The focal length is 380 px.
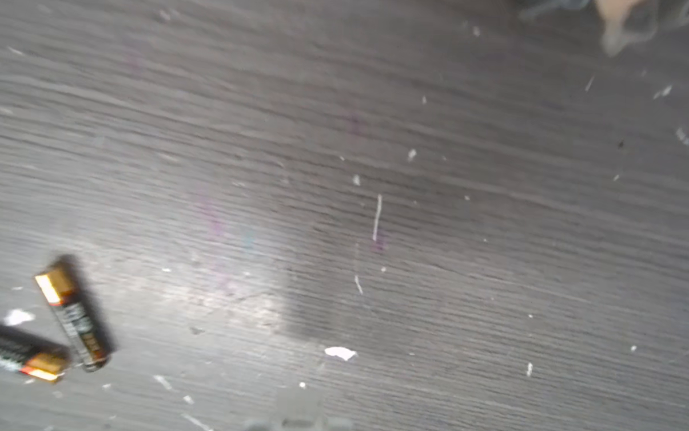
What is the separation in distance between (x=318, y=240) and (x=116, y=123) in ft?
0.28

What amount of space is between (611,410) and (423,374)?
0.285 feet

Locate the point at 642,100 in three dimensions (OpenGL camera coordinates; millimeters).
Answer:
(102, 37, -148)

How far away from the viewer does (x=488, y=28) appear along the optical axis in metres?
0.14

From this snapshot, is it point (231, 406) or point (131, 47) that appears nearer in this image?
point (131, 47)

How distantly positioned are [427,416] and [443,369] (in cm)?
2.4

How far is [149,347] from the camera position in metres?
0.15

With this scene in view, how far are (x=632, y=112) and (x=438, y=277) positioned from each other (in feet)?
0.28

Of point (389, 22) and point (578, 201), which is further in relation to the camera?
point (578, 201)

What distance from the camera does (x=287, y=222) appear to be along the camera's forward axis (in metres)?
0.15

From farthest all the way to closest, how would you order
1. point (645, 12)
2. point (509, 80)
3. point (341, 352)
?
point (341, 352) → point (509, 80) → point (645, 12)

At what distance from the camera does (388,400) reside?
171 millimetres

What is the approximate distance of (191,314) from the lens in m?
0.15

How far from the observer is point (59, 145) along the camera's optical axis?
13.0cm

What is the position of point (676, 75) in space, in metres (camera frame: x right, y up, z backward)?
(0.111, 0.044, -0.147)

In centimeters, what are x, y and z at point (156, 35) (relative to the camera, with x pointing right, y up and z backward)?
(-6.4, 5.7, -12.5)

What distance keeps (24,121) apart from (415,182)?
0.472ft

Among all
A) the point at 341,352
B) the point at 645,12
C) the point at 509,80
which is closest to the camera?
the point at 645,12

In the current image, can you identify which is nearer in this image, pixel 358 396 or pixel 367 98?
pixel 367 98

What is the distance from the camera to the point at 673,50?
14.5 cm

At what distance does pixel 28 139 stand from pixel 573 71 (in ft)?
0.64

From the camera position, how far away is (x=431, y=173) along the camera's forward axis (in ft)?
0.48

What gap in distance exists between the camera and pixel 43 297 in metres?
0.14
